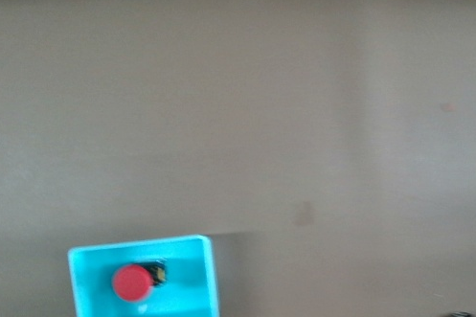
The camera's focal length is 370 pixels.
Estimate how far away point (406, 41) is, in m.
0.47
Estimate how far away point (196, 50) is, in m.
0.45
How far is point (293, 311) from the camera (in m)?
0.49
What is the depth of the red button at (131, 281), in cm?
39.9
